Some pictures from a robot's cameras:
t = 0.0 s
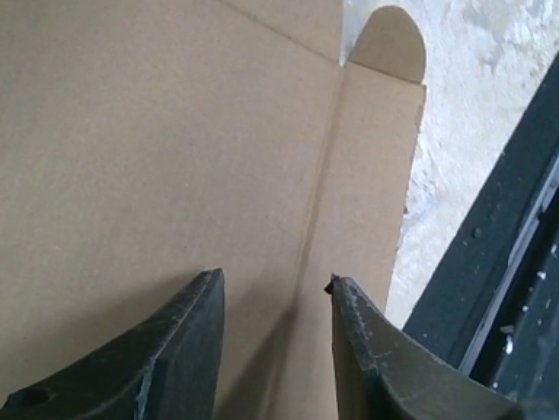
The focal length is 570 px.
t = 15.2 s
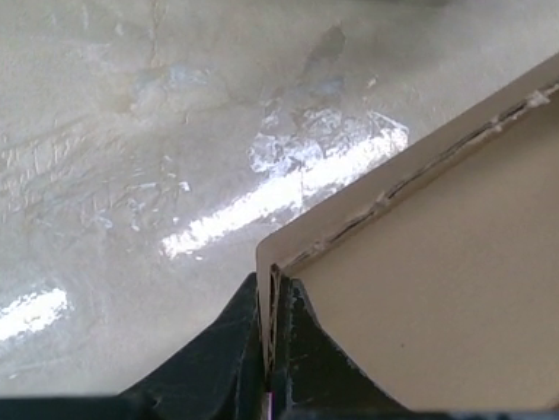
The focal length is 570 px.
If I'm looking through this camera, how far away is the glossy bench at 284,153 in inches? Around 11.4 in.
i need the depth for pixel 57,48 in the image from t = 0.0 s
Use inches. It's 5.6 in away.
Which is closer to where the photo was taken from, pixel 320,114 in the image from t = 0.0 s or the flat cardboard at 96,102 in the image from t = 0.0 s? The flat cardboard at 96,102 in the image from t = 0.0 s, I think.
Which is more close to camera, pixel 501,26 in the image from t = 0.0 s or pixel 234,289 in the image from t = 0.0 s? Pixel 234,289 in the image from t = 0.0 s, it seems.
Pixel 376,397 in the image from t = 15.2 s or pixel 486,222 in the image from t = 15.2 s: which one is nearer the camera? Looks like pixel 376,397 in the image from t = 15.2 s.
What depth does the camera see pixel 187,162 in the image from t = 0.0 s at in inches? Estimated at 6.1 in.
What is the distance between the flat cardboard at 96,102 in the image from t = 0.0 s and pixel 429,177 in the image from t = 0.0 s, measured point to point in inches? It's about 4.5 in.
